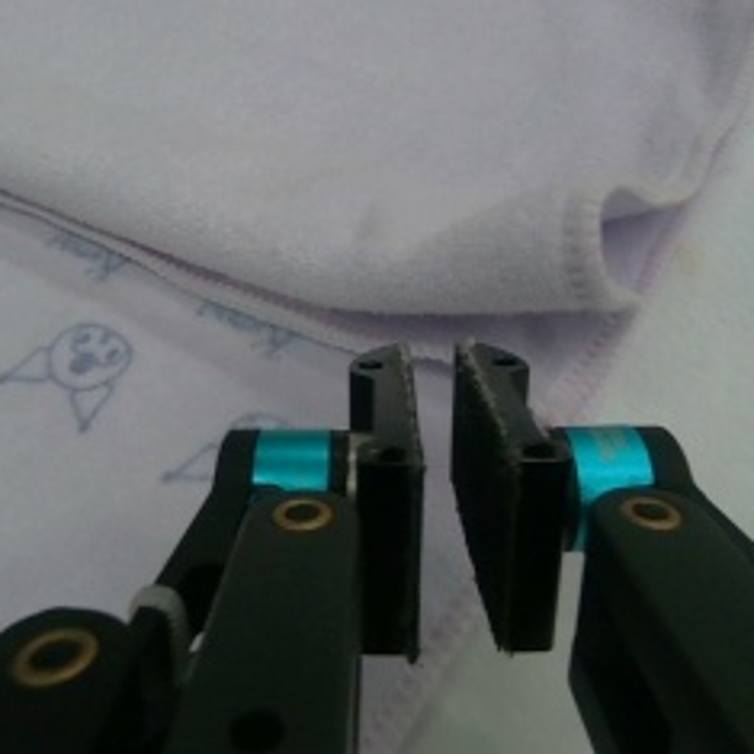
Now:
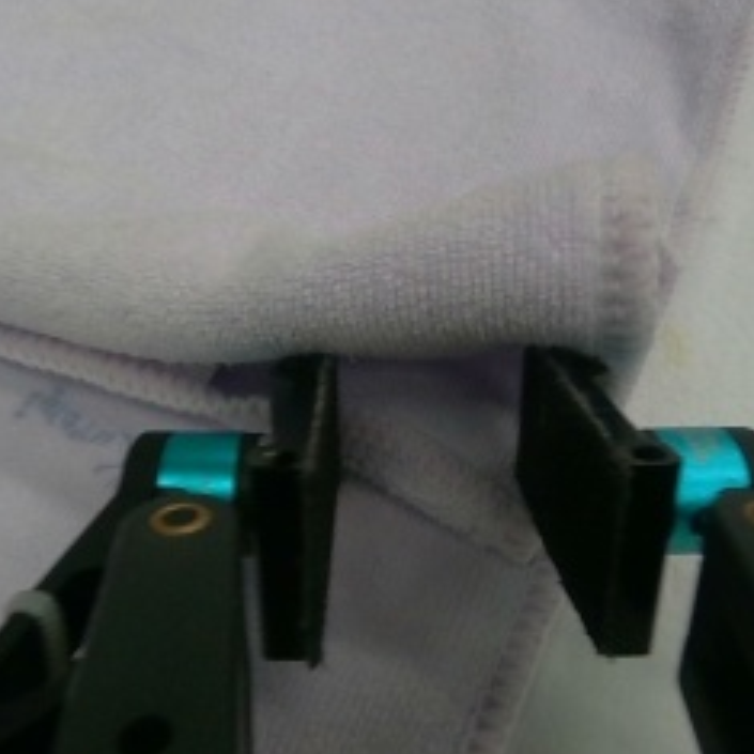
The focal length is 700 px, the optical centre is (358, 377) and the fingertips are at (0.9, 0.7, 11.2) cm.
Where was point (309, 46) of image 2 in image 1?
[401, 55]
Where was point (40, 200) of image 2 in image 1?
[215, 172]
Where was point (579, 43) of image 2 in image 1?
[620, 34]
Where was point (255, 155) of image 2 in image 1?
[364, 136]
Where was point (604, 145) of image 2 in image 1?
[638, 113]
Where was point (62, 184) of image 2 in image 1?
[229, 161]
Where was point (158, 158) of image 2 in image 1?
[294, 140]
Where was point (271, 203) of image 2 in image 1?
[372, 170]
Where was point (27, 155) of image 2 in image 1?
[203, 141]
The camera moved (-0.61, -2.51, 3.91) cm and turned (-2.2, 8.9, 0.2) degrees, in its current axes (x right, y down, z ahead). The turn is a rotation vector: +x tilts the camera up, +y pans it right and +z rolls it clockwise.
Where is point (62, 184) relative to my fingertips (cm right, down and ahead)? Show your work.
Same point in image 1: (229, 161)
Lens distortion: small
Corrected for the turn = (229, 161) rotated by (2.2, -8.9, -0.2) degrees = (109, 122)
Disparity in y = 122 - 184 = -62 px
Pixels from centre = 122 - 377 = -255 px
Depth = (focal length * move down - pixels from centre * move ahead) / disparity = (700 * (-2.51) - (-255) * 3.91) / (-62) = (-1757 - (-997.05)) / (-62) = -759.95 / (-62) = 12.3 cm
Right of the camera = (x - centre x) * depth / focal length = (62 - 358) * 12.3 / 700 = -5.2 cm
Down from the camera = (y - centre y) * depth / focal length = (184 - 377) * 12.3 / 700 = -3.4 cm
Offset = (right, down, depth) - fingertips = (-5.2, -3.4, 12.3) - (0.9, 0.7, 11.2) = (-6.1, -4.1, 1.1) cm
If I closed now, would that point be between the fingertips? no
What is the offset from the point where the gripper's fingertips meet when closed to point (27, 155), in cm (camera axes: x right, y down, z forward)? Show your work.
Same point in image 1: (203, 141)
Lens distortion: small
Corrected for the turn = (203, 141) rotated by (2.2, -8.9, -0.2) degrees = (80, 99)
Disparity in y = 99 - 155 = -56 px
Pixels from centre = 99 - 377 = -278 px
Depth = (focal length * move down - pixels from centre * move ahead) / disparity = (700 * (-2.51) - (-278) * 3.91) / (-56) = (-1757 - (-1086.98)) / (-56) = -670.02 / (-56) = 12.0 cm
Right of the camera = (x - centre x) * depth / focal length = (27 - 358) * 12.0 / 700 = -5.7 cm
Down from the camera = (y - centre y) * depth / focal length = (155 - 377) * 12.0 / 700 = -3.8 cm
Offset = (right, down, depth) - fingertips = (-5.7, -3.8, 12.0) - (0.9, 0.7, 11.2) = (-6.6, -4.5, 0.8) cm
If I closed now, would that point be between the fingertips? no
